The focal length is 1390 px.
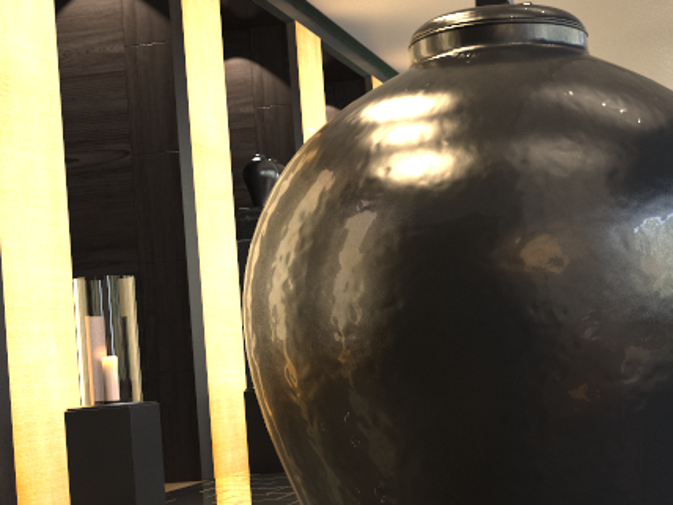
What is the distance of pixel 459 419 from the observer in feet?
2.14

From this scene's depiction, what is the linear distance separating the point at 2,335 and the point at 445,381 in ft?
24.8

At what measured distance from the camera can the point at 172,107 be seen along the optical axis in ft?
35.6

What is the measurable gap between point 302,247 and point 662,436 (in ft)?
0.66

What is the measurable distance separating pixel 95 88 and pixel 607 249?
1064cm

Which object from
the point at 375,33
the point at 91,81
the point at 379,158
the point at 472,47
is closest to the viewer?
the point at 379,158

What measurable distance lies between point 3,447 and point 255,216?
4.94 metres

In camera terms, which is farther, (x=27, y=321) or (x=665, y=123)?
(x=27, y=321)

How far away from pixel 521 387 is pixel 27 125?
318 inches

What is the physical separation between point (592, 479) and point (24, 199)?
7913mm

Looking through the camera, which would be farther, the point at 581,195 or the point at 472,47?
the point at 472,47

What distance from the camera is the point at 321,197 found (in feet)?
2.31

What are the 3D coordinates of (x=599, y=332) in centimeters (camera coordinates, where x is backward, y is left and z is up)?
(-64, -12, -4)

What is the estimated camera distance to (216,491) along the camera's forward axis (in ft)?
31.1

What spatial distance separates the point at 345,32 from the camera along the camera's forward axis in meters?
15.3

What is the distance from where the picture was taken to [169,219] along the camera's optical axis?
10800mm

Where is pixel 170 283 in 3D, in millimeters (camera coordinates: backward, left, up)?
(-10770, 1245, -244)

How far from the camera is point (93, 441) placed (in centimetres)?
802

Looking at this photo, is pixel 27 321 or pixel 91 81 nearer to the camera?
pixel 27 321

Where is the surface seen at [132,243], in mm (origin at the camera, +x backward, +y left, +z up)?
(-10869, 1536, 65)

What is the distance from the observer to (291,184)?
0.74 metres

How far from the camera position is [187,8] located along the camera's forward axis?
11.1 metres

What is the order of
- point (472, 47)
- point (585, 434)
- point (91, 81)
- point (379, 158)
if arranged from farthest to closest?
point (91, 81) > point (472, 47) > point (379, 158) > point (585, 434)
